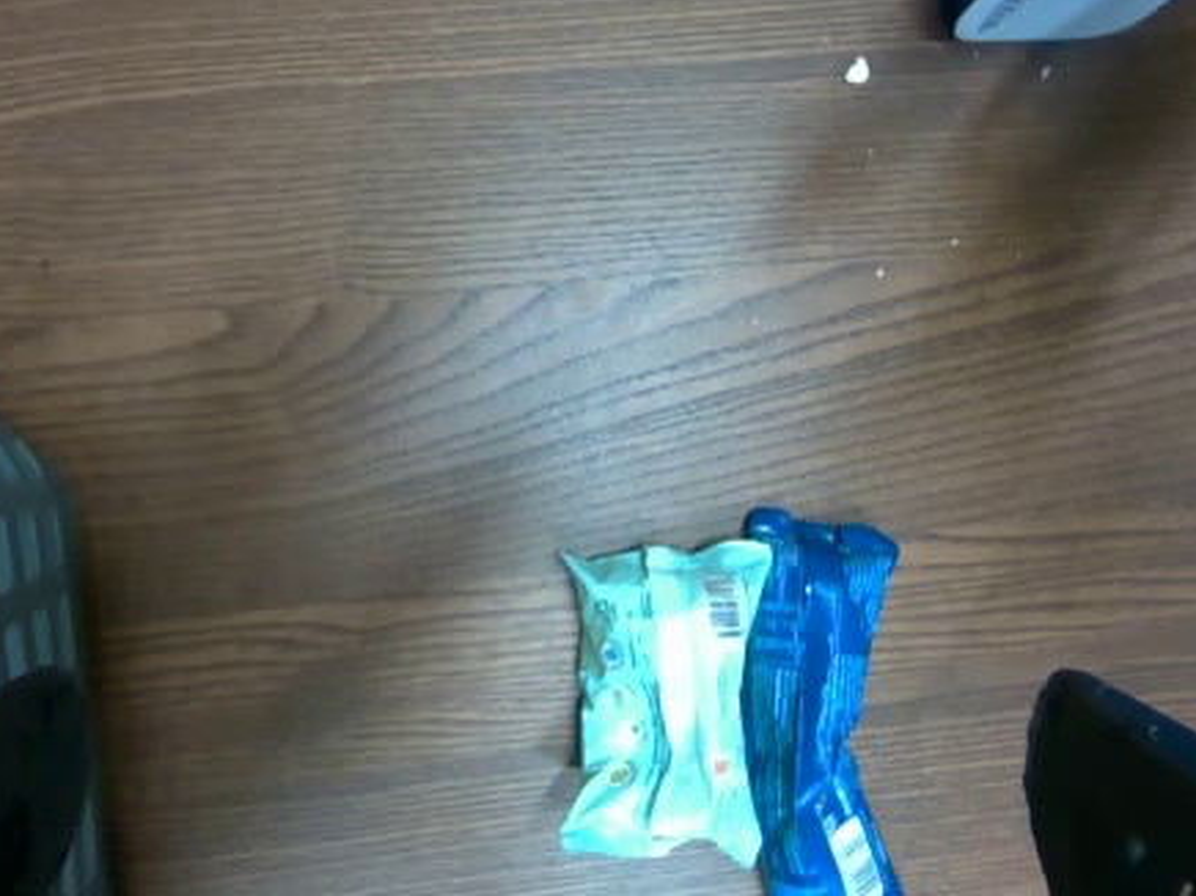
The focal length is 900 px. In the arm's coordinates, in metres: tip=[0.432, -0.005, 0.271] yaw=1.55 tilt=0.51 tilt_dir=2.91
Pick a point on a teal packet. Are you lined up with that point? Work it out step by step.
Teal packet: at (666, 691)
Going straight down, the gripper lands at: (464, 509)
Offset right in the picture ≈ 0.078 m
Offset up in the picture ≈ -0.067 m
Picture right, in the arm's axes = (cos(yaw), sin(yaw)) = (cos(1.55), sin(1.55)) = (0.021, 1.000)
Picture up, in the arm's axes = (-sin(yaw), cos(yaw)) = (-1.000, 0.021)
Move = offset right · picture right + offset up · picture up = 0.078 · (0.021, 1.000) + (-0.067) · (-1.000, 0.021) = (0.069, 0.077) m
Target = tip + move = (0.432, -0.005) + (0.069, 0.077) = (0.501, 0.072) m
Length of the move = √(0.069² + 0.077²) = 0.103 m
Lined up (within 0.02 m)? 0.103 ≥ 0.02, so no
